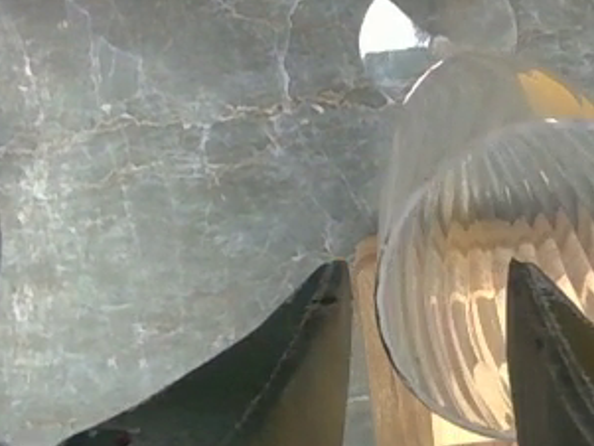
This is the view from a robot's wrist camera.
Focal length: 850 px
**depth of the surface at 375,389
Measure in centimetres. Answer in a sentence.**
The surface at 375,389 sits 34.7 centimetres from the camera.

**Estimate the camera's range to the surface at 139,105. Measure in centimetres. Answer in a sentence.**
The depth of the surface at 139,105 is 33.2 centimetres.

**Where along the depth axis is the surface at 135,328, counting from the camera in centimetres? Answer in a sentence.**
Measured from the camera, the surface at 135,328 is 36.0 centimetres away.

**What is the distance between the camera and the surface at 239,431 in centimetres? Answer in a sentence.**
In camera coordinates, the surface at 239,431 has a depth of 8.0 centimetres.

